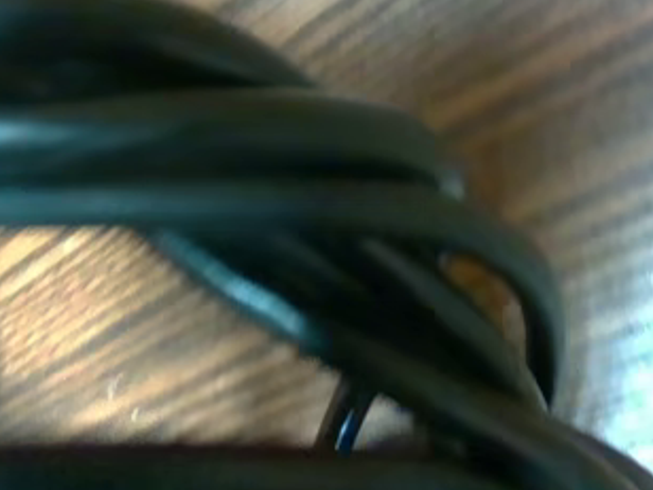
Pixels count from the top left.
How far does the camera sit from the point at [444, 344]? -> The depth is 9.0 cm.
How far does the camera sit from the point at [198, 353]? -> The depth is 12.1 cm.
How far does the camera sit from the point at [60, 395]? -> The depth is 13.3 cm.
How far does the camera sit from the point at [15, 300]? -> The depth is 12.7 cm.
